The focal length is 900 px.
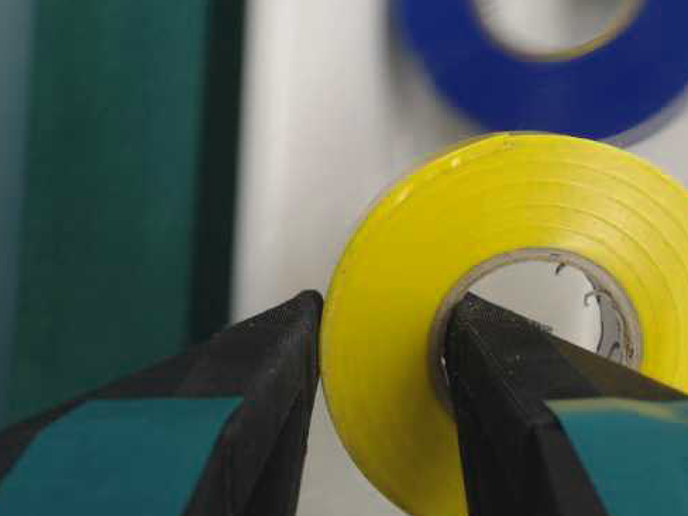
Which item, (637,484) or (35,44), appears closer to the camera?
(637,484)

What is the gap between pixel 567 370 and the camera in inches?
4.45

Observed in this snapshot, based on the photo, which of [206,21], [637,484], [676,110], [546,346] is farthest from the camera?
[206,21]

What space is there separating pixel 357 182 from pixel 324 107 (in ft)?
0.066

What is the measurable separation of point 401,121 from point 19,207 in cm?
11.6

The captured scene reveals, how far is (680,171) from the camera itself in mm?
203

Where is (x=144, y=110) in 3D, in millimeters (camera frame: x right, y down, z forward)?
(-55, -41, 249)

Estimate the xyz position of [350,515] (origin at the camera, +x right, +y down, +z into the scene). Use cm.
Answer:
(0.1, 6.0, 20.9)

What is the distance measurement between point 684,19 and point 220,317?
0.134m

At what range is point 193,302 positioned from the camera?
242 mm

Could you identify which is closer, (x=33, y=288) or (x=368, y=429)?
(x=368, y=429)

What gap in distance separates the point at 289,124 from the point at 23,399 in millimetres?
122

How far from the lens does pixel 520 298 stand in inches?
8.21

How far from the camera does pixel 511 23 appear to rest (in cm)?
21.6

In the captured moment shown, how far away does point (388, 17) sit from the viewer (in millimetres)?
220

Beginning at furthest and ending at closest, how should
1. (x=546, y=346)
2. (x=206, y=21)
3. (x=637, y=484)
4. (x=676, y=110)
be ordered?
1. (x=206, y=21)
2. (x=676, y=110)
3. (x=546, y=346)
4. (x=637, y=484)

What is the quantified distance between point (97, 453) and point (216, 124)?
0.166 metres

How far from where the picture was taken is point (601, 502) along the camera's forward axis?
0.077 m

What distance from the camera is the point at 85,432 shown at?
0.297 ft

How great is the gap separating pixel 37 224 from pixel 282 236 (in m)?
0.099

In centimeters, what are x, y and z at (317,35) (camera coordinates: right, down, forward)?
(-0.6, -5.0, 20.3)

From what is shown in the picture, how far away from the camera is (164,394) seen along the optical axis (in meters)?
0.106

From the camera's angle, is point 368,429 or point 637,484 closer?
point 637,484
